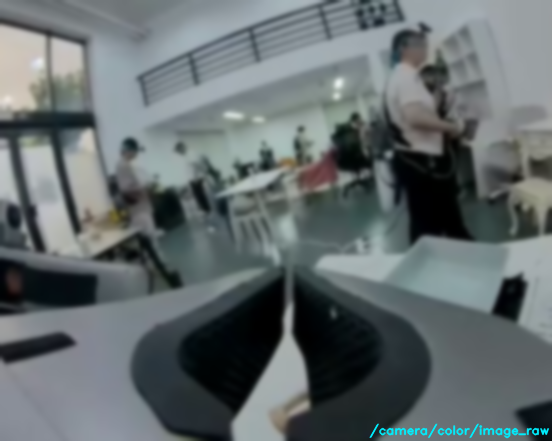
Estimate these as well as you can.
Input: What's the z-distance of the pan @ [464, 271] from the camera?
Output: approximately 0.35m
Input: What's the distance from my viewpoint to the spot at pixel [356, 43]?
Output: approximately 3.32m
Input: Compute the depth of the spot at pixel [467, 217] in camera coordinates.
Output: approximately 1.88m
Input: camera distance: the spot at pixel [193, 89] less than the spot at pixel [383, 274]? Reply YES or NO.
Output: NO
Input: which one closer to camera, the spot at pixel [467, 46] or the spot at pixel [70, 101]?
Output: the spot at pixel [467, 46]
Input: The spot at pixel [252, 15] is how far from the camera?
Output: approximately 3.48m
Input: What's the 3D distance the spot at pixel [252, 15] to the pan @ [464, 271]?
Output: approximately 5.15m
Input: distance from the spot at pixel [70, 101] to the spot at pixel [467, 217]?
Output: approximately 6.08m
